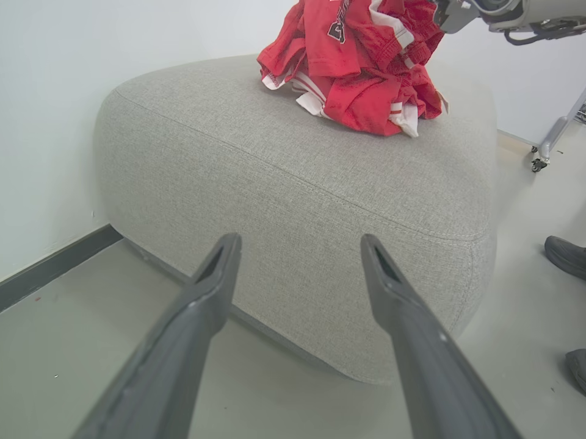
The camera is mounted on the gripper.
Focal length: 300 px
Order the surface at (234,32) and the surface at (259,366) by distance to the camera: which is closest? Return JSON. -> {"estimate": "surface at (259,366)"}
Estimate the camera's range to the surface at (58,226). Give it in m. Return JSON. -> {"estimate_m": 0.495}
Taking depth into account, what's the distance between the surface at (234,32) and the surface at (259,366) in m? Return JSON. -> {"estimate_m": 0.673}
What's the distance from my viewpoint to the surface at (101,19) in m? Return JSON. -> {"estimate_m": 0.419}
Could you check if the surface at (526,177) is closer to the camera than 2 metres? Return JSON. -> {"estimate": true}
What's the range from the camera to the surface at (422,321) in m? Return JSON. -> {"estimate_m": 0.088}
